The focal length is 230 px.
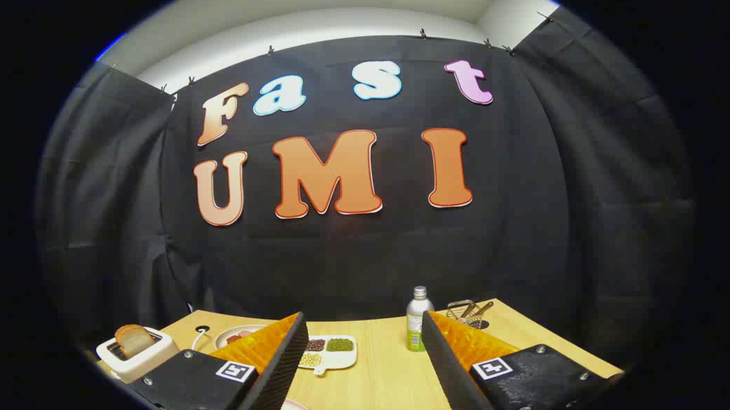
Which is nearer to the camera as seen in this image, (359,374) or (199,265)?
(359,374)

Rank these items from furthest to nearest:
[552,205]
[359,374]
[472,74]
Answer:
[472,74] > [552,205] > [359,374]

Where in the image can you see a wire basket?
[469,312]

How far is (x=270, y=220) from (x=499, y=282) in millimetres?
865

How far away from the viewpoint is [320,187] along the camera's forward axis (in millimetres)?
736

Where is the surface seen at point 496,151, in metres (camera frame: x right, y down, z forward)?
(0.471, -0.230, 0.704)

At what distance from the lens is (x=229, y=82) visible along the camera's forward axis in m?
0.82

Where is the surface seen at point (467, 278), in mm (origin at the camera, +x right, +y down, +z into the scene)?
(352, 281, 690)

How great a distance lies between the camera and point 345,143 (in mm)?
733

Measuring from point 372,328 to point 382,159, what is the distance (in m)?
0.59

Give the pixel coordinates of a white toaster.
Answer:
[139,356]

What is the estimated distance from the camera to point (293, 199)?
29.29 inches

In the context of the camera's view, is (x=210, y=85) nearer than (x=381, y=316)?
No

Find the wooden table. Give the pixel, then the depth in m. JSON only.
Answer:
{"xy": [386, 380], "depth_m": 0.308}

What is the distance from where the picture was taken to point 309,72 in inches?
30.37

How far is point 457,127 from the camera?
0.72m

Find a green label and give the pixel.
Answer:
(417, 319)

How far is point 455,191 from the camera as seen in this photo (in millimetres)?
706

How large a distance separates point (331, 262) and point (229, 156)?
0.63 meters

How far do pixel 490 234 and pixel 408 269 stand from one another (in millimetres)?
314

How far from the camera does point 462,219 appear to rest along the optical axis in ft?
2.30
